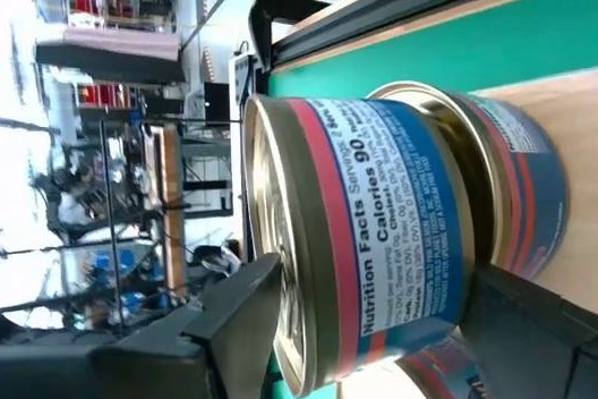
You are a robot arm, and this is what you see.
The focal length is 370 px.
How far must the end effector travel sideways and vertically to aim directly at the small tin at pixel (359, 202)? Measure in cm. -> 0.6 centimetres to the left and 2.7 centimetres up.
